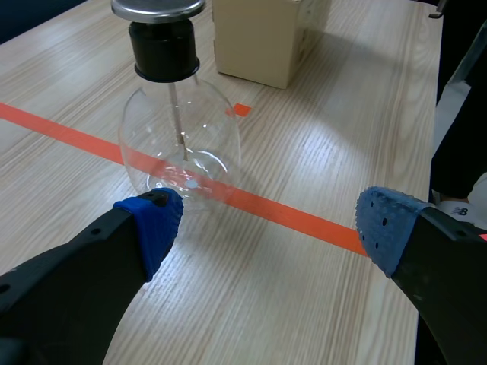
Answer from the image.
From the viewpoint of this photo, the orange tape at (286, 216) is 25.6 centimeters away.
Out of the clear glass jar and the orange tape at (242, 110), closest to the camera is the clear glass jar.
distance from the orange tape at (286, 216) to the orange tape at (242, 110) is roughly 14.9 centimeters
